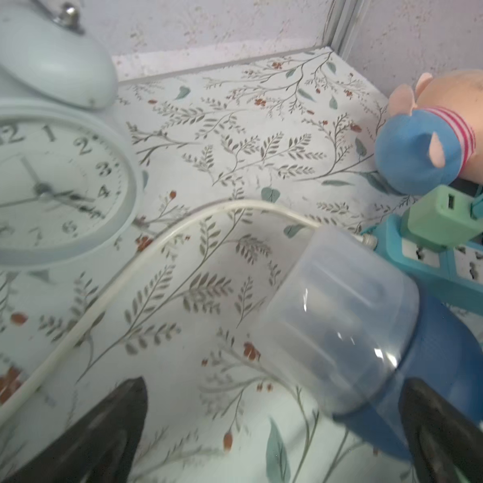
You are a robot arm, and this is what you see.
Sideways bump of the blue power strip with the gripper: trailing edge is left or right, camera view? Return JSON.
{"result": "left"}

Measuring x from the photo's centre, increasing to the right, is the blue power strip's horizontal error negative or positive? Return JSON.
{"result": "positive"}

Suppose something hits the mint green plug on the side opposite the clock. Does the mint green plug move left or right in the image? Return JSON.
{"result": "left"}

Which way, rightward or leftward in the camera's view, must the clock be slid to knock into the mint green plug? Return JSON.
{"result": "rightward"}

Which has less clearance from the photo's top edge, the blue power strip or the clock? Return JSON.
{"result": "the clock"}

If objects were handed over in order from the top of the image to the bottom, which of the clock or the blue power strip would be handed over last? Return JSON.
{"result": "the blue power strip"}

